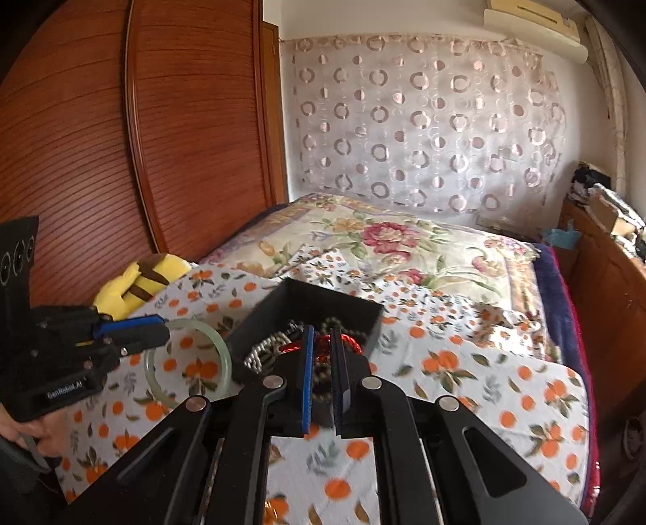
Of the two, the point at (282, 87) and the point at (151, 189), the one nearest the camera is the point at (151, 189).
The z-distance from the camera to the point at (313, 148) is 203.7 centimeters.
The point at (325, 230) appears at a camera distance of 114.6 centimeters.
The point at (290, 133) is more remote from the camera than the point at (432, 434) by 197.4 centimeters.
Going straight from the point at (282, 87) to the point at (432, 434) covers 249.5 centimeters.
The camera depth at the point at (465, 86) is 118.7 centimeters.
Straight-line distance, the point at (465, 86) to the point at (290, 133): 157.6 centimeters.
